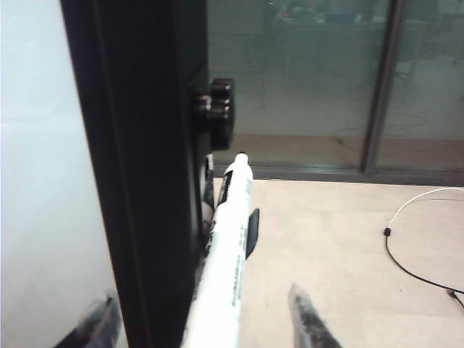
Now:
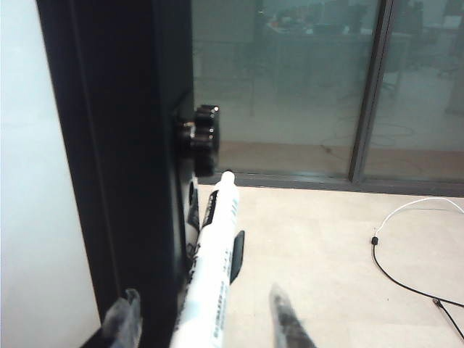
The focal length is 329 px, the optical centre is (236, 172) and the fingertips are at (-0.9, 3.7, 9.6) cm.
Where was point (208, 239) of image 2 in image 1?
[223, 216]
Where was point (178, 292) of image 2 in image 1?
[195, 267]
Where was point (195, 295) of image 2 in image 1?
[212, 268]
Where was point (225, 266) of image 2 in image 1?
[240, 241]
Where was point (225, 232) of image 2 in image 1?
[240, 209]
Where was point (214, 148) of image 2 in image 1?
[230, 120]
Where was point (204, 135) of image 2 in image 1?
[219, 107]
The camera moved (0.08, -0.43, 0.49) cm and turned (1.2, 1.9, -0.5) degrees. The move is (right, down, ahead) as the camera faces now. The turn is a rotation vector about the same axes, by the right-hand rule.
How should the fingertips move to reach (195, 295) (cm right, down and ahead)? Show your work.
In image 1: (212, 268)
Lens distortion: small
With the camera's turn undone = (212, 268) rotated by (-1.2, -1.9, 0.5) degrees = (200, 276)
Parallax in y = 276 - 295 = -19 px
Pixels from centre = 276 - 172 = 104 px
Depth = (focal length × move down - pixels from centre × move ahead) / parallax = (329 × (-0.43) - 104 × 0.49) / (-19) = (-141.47 - 50.96) / (-19) = -192.43 / (-19) = 10.1 cm
Right of the camera = (x - centre x) × depth / focal length = (195 - 236) × 10.1 / 329 = -1.3 cm
Down from the camera = (y - centre y) × depth / focal length = (295 - 172) × 10.1 / 329 = 3.8 cm
From the fingertips = (right, down, depth) - fingertips = (-1.3, 3.8, 10.1) - (-0.9, 3.7, 9.6) = (-0.4, 0.1, 0.5) cm
Between the fingers? yes
